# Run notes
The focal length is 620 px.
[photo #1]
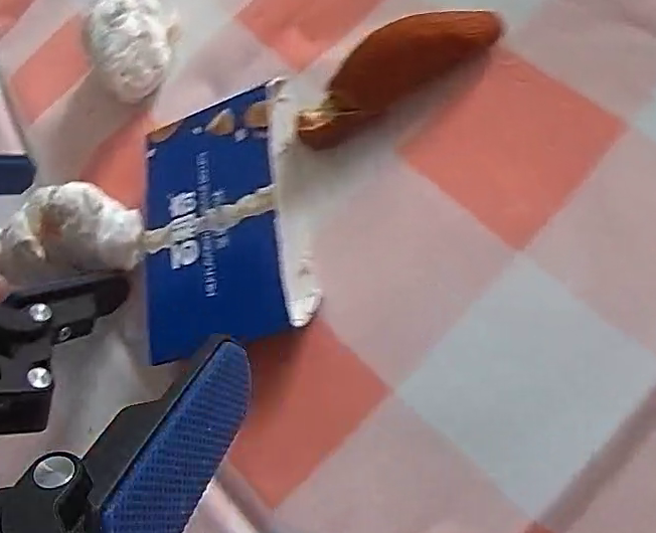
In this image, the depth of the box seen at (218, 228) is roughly 20.5 cm.
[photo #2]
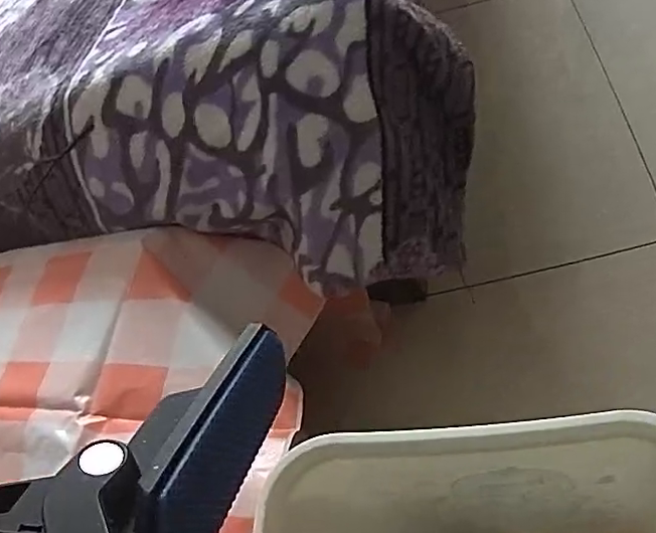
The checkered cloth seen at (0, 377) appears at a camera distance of 45.6 cm.
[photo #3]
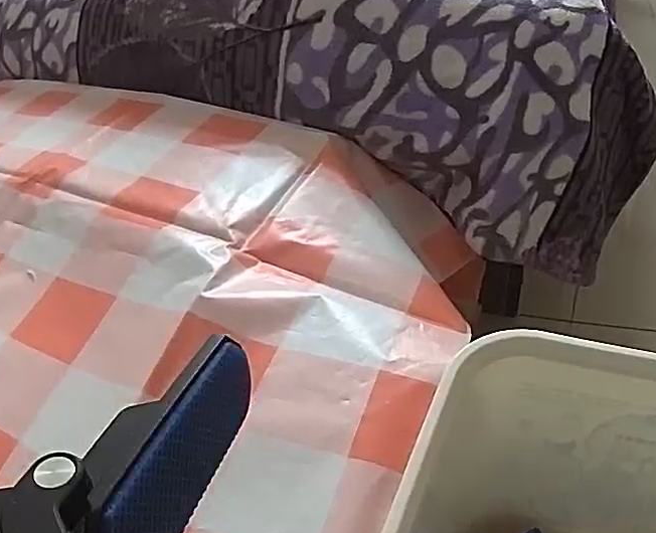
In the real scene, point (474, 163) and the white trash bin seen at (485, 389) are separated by 22.6 cm, point to point.
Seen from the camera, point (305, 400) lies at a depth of 30.5 cm.
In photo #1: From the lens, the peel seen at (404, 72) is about 20.1 cm away.
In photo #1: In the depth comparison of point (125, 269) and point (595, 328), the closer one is point (595, 328).
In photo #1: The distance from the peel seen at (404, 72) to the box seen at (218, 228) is 8.2 cm.
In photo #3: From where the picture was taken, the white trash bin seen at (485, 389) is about 32.9 cm away.
